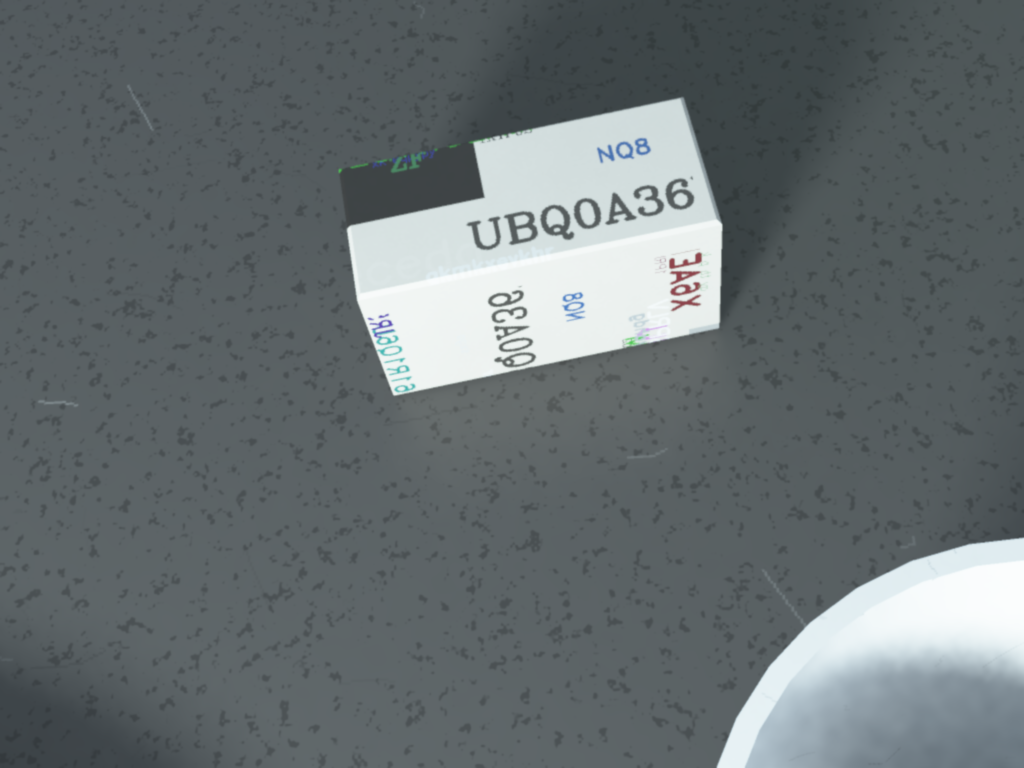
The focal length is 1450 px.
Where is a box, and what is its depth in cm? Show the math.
Location: (535, 246)
Opposite edges: (355, 284), (716, 209)
Span in the image = sqrt((716 - 355)**2 + (284 - 209)**2) = 369 px
Physical span ~ 7.0 cm
Distance = focal length * physical span / span in the image = 1450 * 7.0 / 369 = 27.5 cm
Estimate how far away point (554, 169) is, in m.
0.283
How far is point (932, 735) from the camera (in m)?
0.222
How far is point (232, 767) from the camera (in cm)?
27.3
